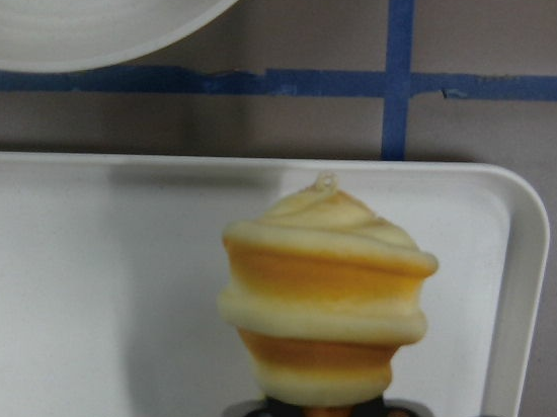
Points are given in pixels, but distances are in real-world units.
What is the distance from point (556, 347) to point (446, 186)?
0.10 metres

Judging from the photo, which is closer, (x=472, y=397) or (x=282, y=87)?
(x=282, y=87)

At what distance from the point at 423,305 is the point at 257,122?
4.22 inches

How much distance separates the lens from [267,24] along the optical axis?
176 millimetres

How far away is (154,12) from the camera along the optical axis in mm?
160

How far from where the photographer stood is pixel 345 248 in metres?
0.12

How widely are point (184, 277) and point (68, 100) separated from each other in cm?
8.2

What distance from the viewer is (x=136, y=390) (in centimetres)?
20.7

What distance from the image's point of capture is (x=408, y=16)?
179mm

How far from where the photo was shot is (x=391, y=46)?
0.18 m

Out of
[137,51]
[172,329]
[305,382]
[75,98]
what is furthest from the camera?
[172,329]

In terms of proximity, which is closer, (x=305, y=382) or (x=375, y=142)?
(x=305, y=382)

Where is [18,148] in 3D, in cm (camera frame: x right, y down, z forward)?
(-9.9, -2.3, 18.1)

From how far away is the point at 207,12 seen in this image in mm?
146

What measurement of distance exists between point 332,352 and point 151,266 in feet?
0.34

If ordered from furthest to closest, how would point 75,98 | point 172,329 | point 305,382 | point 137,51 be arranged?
1. point 172,329
2. point 75,98
3. point 137,51
4. point 305,382

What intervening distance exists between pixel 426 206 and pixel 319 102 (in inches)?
2.46

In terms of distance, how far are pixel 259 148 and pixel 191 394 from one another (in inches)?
4.45

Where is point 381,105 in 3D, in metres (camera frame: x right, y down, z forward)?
(0.041, -0.041, 0.186)

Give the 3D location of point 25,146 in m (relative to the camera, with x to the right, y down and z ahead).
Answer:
(-0.096, -0.024, 0.181)

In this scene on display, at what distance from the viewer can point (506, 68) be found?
7.33 inches

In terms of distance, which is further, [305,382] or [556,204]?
[556,204]

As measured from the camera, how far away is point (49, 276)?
19.2cm
